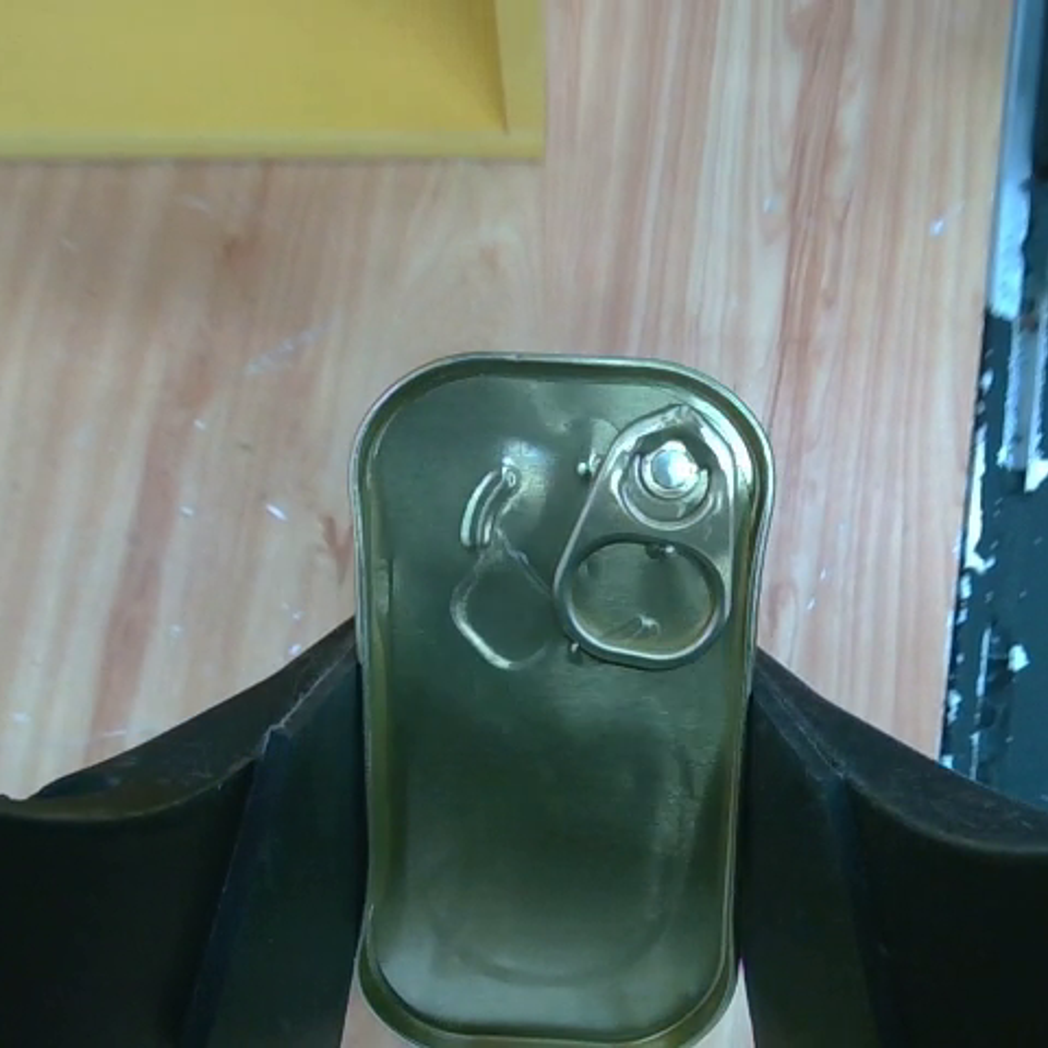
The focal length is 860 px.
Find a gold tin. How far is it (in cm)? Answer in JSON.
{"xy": [562, 511], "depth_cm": 11.0}
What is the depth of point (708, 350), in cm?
28.9
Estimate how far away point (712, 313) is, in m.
0.29
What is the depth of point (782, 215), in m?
0.29
